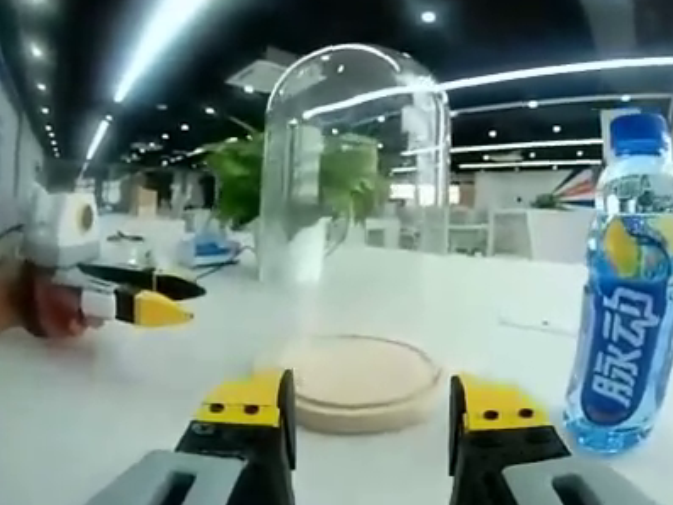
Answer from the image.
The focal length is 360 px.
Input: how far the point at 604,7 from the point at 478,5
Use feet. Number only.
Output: 3.8
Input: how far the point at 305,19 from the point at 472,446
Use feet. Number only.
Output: 11.3
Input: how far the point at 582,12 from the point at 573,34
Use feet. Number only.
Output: 1.1
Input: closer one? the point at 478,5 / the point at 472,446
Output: point at 472,446
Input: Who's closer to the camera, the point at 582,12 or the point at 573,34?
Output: point at 582,12
